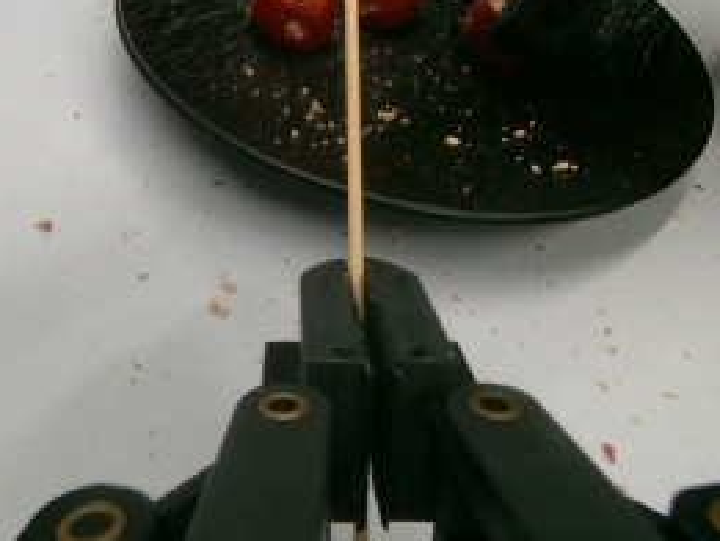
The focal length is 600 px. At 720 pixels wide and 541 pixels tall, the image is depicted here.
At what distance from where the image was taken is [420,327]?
8.4 centimetres

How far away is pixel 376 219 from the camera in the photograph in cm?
18.1

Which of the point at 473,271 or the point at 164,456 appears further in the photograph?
the point at 473,271

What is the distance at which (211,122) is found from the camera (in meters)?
0.159

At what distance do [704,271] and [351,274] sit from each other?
0.466 ft

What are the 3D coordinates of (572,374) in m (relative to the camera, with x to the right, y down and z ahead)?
(0.054, 0.027, 0.160)

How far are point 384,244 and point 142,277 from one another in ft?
0.226

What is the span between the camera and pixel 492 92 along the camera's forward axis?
0.218 m

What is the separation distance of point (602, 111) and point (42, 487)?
0.204 m

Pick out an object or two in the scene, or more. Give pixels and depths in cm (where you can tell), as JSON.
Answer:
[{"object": "thin wooden skewer", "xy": [351, 153]}, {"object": "plate", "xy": [478, 139], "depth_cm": 19.7}]

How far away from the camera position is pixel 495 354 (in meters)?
0.159

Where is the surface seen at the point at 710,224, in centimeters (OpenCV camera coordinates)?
(11.4, -1.5, 20.9)

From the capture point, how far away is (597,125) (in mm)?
210

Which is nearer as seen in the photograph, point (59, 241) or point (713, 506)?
point (713, 506)

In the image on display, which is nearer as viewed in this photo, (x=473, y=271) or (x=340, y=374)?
(x=340, y=374)

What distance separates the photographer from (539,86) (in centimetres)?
22.4

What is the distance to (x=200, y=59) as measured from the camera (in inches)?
7.38

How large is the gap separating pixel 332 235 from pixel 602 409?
0.083m
